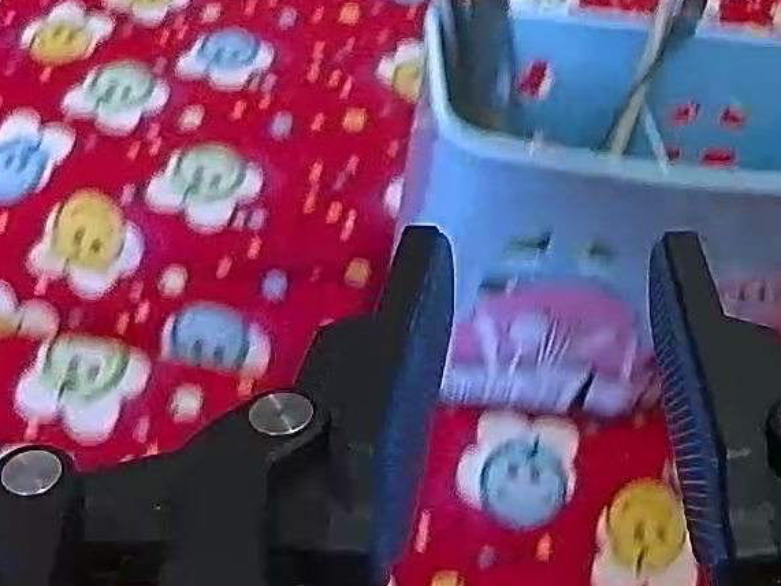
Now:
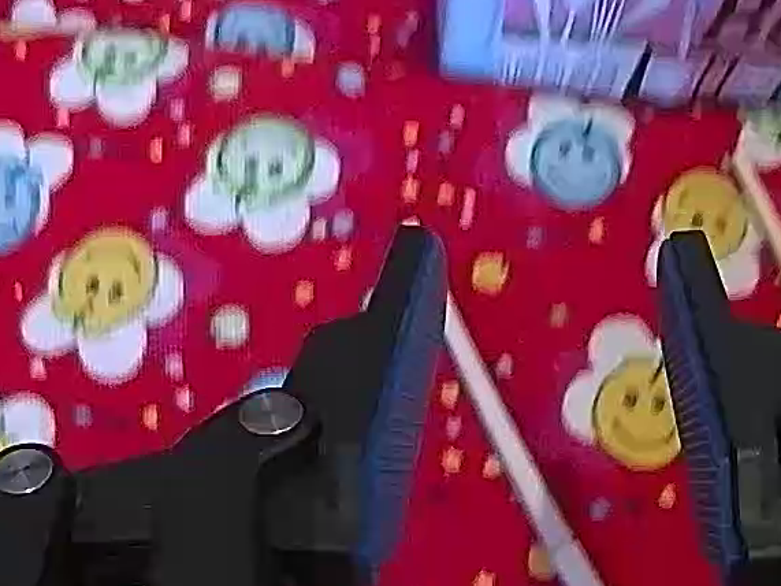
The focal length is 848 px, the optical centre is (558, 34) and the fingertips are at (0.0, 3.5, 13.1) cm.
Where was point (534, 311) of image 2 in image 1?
out of view
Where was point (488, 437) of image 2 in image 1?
out of view
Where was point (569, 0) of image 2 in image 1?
[516, 343]
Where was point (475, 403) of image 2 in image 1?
out of view
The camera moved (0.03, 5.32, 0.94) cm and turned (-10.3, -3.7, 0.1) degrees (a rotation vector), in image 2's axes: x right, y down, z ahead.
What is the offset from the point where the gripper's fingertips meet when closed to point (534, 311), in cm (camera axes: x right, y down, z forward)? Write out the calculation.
Same point in image 1: out of view, so can't triangulate
Estimated depth ≈ 20.2 cm
Right of the camera ≈ -0.6 cm
Down from the camera ≈ 6.8 cm
Offset = (right, down, depth) − fingertips = (-0.6, 6.8, 20.2) − (0.0, 3.5, 13.1) = (-0.6, 3.3, 7.1) cm
Would the fingertips close on that exact spot? no
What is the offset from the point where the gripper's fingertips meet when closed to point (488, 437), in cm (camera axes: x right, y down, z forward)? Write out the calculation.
Same point in image 1: out of view, so can't triangulate
Estimated depth ≈ 17.5 cm
Right of the camera ≈ -1.6 cm
Down from the camera ≈ 9.0 cm
Offset = (right, down, depth) − fingertips = (-1.6, 9.0, 17.5) − (0.0, 3.5, 13.1) = (-1.6, 5.5, 4.4) cm
Would the fingertips close on that exact spot? no
